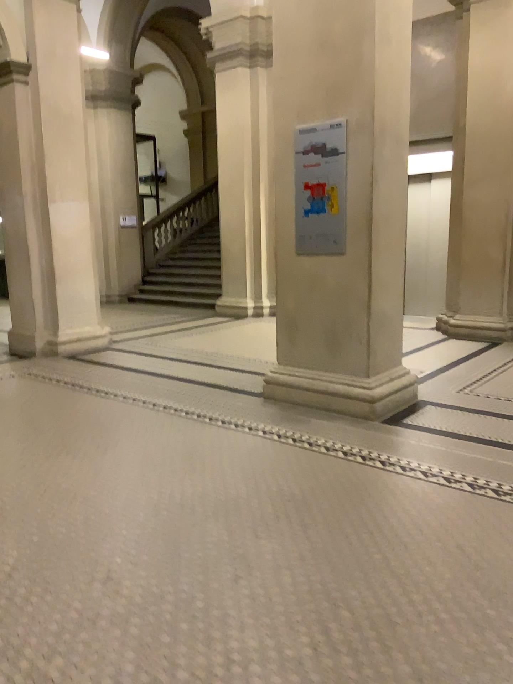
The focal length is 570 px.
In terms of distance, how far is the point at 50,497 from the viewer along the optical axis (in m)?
2.99

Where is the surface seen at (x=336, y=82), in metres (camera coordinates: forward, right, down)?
(3.90, 0.56, -1.73)

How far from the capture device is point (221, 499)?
2.89 m

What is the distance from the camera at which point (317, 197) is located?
4.14 meters

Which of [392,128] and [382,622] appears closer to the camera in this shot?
[382,622]

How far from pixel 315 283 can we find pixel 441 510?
200 centimetres

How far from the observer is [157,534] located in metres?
2.56

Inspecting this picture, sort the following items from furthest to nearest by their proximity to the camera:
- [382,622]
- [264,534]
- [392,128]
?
[392,128] > [264,534] > [382,622]

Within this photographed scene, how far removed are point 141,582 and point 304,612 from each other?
65 cm

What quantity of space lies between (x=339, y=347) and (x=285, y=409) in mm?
633

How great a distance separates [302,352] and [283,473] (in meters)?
1.38

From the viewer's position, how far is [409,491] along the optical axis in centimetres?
293

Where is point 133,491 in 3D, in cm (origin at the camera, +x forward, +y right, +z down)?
(301, -64, 83)

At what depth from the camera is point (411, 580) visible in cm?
217

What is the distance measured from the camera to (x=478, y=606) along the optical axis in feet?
6.61

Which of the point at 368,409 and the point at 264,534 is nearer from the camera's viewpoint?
the point at 264,534

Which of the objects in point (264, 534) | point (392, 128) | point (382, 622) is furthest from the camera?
point (392, 128)

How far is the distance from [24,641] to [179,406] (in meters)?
2.68

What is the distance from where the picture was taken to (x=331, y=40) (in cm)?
386

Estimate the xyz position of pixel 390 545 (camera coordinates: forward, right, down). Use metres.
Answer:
(2.43, 0.57, 0.90)

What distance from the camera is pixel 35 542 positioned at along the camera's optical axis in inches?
100.0

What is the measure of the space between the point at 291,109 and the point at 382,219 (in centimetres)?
106
